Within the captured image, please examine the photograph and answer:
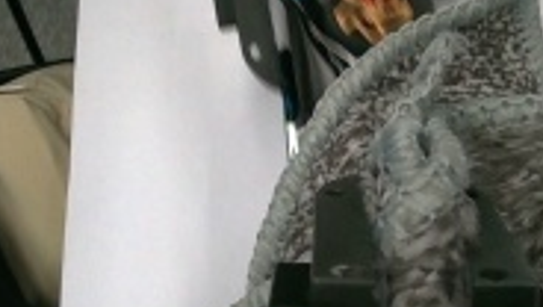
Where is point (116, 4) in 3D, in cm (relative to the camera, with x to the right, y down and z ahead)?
(-5.6, -5.4, 24.3)

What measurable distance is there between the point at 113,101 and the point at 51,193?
0.11 m

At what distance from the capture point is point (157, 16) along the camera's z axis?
237 mm

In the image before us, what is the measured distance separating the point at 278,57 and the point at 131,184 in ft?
0.22

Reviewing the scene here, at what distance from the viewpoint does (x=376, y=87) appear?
0.332ft

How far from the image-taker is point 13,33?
1154 mm

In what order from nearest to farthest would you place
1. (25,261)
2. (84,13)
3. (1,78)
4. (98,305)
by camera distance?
(98,305), (84,13), (25,261), (1,78)

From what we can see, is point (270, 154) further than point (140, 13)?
No

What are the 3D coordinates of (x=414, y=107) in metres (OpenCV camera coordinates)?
(0.021, -0.007, 0.094)

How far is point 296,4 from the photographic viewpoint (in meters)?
0.16

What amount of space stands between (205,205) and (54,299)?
14.5 centimetres

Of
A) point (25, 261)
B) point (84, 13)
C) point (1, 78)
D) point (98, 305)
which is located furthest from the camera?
point (1, 78)

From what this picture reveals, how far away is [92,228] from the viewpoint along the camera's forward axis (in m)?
0.20

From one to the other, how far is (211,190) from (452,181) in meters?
0.13

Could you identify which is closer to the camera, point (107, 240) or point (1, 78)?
point (107, 240)

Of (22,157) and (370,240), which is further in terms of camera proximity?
(22,157)

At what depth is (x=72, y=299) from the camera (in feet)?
0.64

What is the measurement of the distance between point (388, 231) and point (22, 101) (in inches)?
11.77

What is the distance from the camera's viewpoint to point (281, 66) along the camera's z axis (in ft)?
0.59

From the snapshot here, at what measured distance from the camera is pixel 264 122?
0.21 m

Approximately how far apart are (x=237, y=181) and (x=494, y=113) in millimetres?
118

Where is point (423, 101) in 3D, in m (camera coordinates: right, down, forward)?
(0.023, -0.008, 0.096)

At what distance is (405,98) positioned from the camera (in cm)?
9.7
